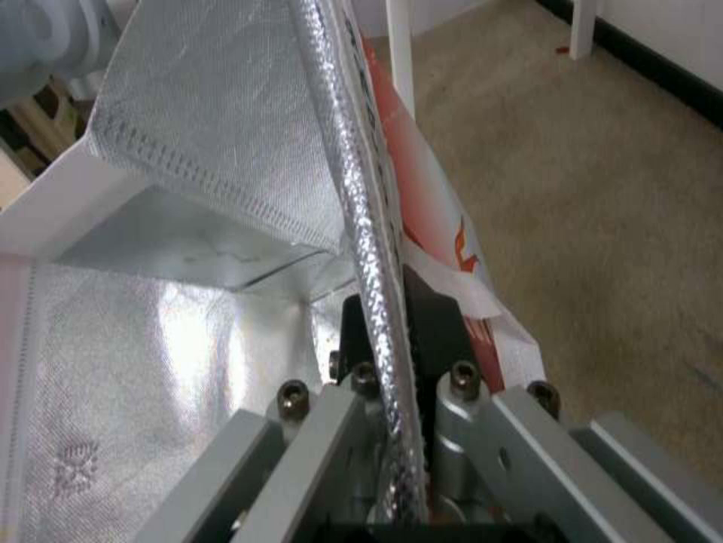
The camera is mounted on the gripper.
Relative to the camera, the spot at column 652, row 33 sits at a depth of 34 inches.
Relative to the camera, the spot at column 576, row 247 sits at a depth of 28 inches.
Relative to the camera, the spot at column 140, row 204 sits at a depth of 7 inches.
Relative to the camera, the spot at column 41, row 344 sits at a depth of 7 inches.
